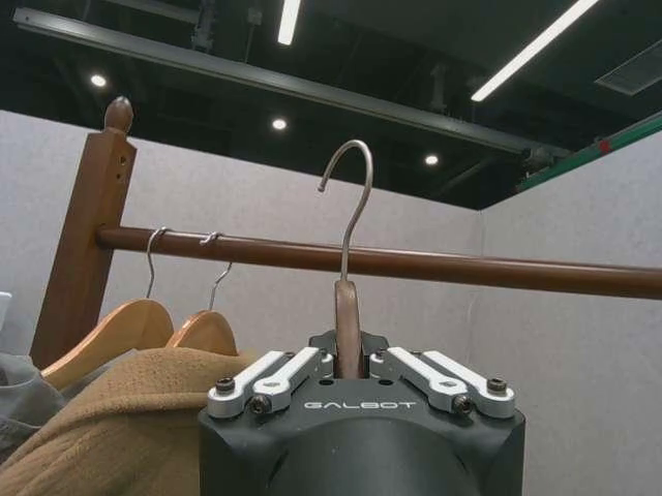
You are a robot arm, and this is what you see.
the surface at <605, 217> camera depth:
1.45 m
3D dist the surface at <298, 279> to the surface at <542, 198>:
1.23 m
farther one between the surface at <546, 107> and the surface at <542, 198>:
The surface at <546, 107>
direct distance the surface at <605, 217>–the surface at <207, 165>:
1.75 m
